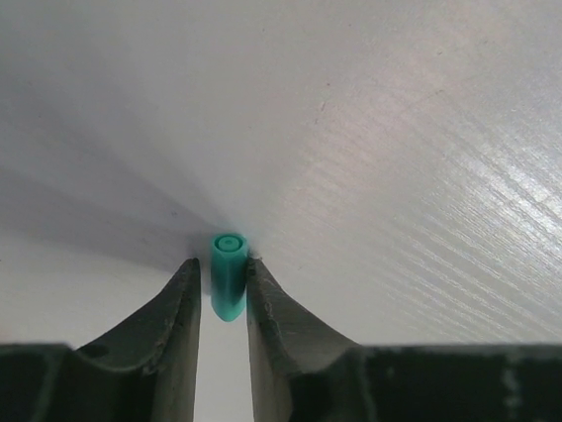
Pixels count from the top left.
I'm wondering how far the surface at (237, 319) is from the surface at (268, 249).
3.7 centimeters.
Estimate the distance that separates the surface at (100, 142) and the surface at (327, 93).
6.5 centimeters.
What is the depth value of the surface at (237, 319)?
16.4 centimeters.
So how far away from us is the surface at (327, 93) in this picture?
11.6 centimeters.
